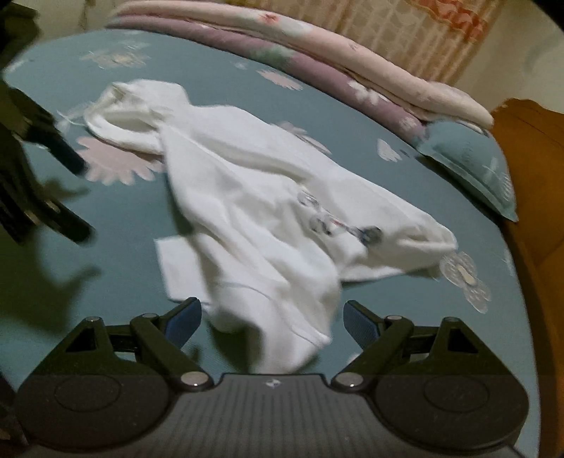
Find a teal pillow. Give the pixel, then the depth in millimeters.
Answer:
(472, 165), 586 millimeters

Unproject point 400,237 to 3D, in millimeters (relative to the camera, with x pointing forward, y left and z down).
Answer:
(257, -133, -6)

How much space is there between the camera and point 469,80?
1.439 metres

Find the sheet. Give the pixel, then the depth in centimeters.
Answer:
(106, 225), 19.2 centimeters

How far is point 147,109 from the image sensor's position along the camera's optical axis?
308 millimetres

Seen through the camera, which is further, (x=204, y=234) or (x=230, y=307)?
(x=204, y=234)

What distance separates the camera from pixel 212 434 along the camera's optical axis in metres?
0.037

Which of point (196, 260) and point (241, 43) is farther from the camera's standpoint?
point (241, 43)

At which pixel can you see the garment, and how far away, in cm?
(261, 225), 22.7 cm

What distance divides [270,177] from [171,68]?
0.476 m

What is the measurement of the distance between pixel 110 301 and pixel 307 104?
59.9 cm

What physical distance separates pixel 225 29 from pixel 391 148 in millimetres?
780

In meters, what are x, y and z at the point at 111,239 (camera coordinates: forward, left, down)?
(0.187, 0.136, -0.003)

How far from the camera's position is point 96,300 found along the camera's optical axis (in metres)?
0.153

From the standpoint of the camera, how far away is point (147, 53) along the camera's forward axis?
523 millimetres

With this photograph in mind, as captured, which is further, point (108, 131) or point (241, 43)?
point (241, 43)

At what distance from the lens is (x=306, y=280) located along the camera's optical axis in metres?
0.200

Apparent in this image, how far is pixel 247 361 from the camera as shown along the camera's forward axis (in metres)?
0.171

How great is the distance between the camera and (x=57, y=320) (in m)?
0.131

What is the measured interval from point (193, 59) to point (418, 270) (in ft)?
2.402
